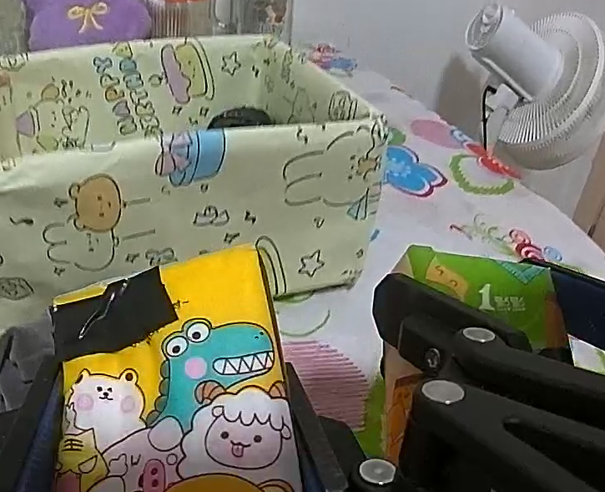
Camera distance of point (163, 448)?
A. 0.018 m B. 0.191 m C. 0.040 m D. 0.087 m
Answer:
D. 0.087 m
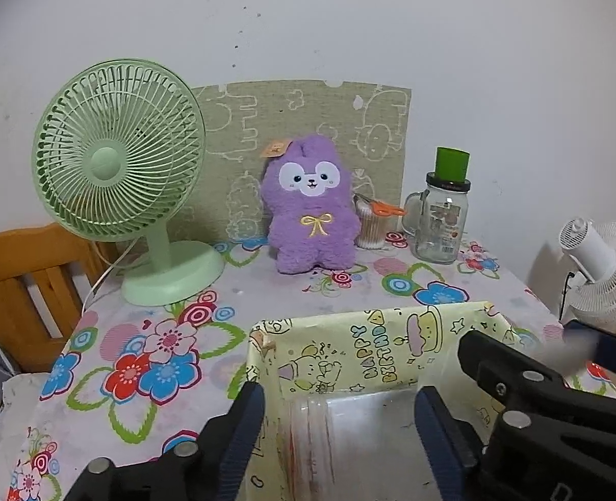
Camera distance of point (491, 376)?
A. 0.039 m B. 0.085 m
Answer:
B. 0.085 m
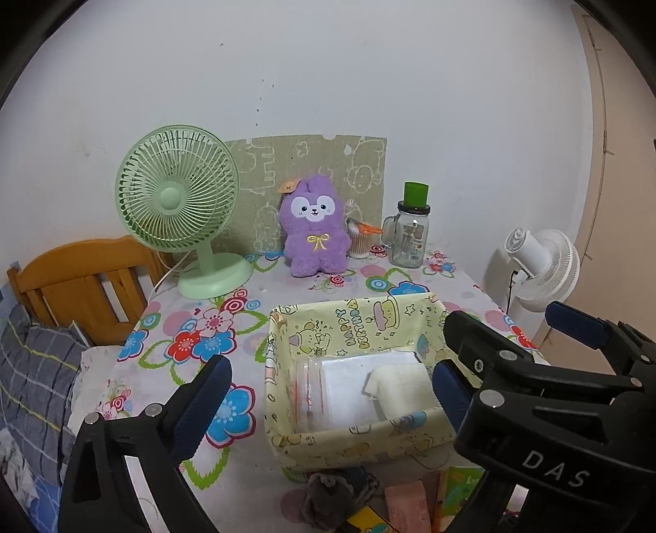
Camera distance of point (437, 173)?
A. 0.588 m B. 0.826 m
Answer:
A. 0.588 m
